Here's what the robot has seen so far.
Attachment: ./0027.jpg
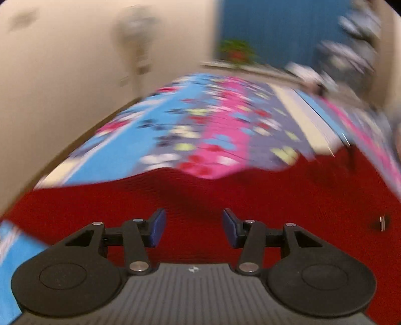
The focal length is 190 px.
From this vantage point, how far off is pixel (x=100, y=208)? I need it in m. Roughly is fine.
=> 0.2
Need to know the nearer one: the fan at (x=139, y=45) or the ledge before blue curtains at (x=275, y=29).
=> fan
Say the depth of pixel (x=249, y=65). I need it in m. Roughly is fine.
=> 1.7
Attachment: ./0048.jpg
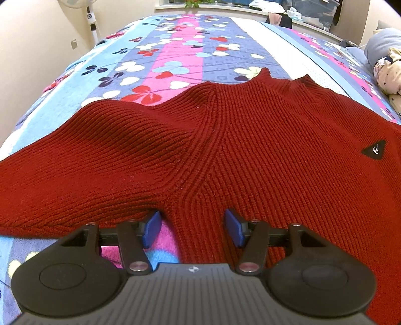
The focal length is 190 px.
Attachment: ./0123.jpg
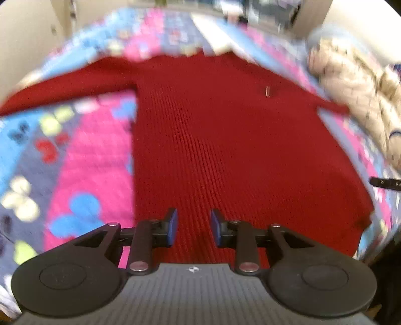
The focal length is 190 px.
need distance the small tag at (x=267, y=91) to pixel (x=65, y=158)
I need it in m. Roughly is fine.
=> 0.5
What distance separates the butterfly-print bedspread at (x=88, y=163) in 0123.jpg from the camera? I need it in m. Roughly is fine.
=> 0.2
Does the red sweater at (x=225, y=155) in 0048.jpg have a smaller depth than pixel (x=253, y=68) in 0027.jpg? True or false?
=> True
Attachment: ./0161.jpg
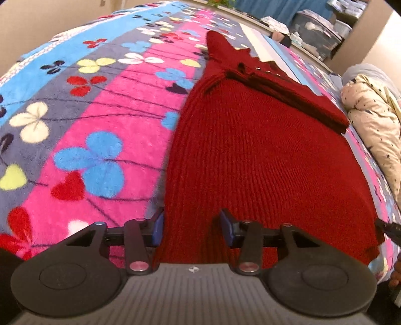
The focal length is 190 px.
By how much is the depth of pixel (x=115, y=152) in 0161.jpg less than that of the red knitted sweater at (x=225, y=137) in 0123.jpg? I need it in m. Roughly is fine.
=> 0.1
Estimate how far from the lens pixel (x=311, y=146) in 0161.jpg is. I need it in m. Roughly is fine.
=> 0.3
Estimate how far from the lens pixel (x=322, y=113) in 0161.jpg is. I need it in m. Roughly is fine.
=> 0.4
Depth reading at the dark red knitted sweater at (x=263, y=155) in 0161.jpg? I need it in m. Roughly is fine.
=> 0.2
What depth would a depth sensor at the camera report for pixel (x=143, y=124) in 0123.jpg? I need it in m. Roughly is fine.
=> 0.3
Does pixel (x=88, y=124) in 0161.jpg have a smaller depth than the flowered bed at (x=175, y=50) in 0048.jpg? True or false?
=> True
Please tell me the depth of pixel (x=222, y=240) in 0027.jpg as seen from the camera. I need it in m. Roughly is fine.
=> 0.2
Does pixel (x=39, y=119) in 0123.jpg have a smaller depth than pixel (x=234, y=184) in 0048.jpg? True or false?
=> False
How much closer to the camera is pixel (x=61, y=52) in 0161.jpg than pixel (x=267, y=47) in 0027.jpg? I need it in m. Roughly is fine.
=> 1.6
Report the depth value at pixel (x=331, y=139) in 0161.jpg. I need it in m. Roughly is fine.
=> 0.4
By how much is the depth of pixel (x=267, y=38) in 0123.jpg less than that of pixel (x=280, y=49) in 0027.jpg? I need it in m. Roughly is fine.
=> 0.6
